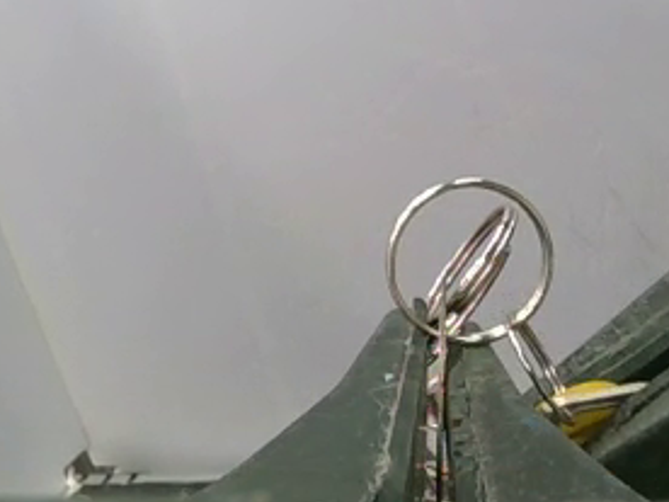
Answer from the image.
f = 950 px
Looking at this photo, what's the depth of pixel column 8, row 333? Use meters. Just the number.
0.936

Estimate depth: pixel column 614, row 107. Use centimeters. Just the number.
66.4

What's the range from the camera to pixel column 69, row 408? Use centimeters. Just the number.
100.5

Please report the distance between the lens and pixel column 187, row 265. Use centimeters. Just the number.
86.7

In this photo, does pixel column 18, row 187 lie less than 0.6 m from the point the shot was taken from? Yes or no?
no

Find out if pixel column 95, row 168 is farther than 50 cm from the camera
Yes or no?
yes

